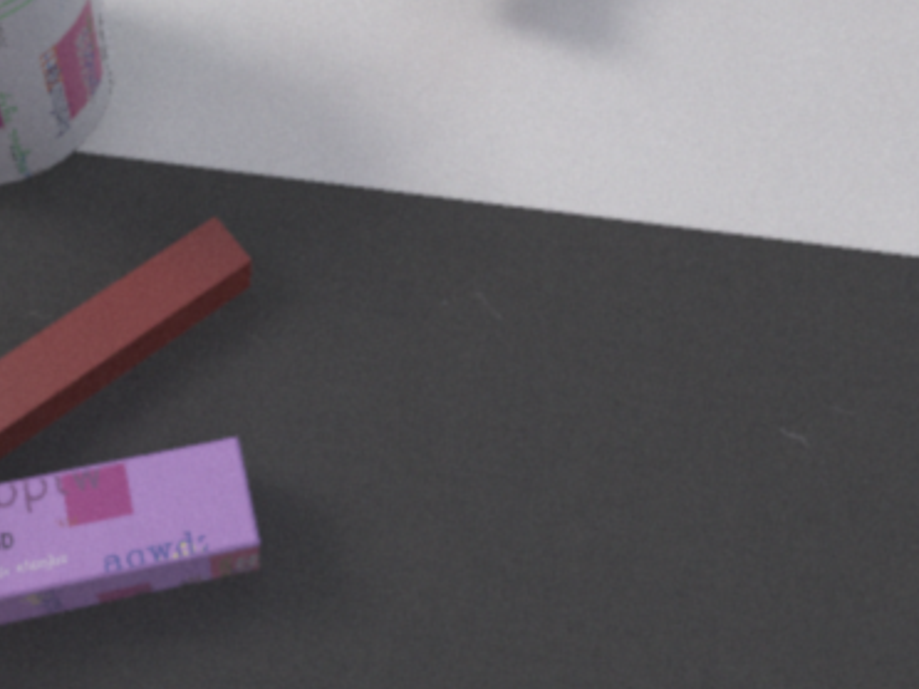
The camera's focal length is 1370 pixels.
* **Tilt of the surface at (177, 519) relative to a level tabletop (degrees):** 0
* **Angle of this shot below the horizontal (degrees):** 68
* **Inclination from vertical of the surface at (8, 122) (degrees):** 0
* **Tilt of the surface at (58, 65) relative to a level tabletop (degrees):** 90
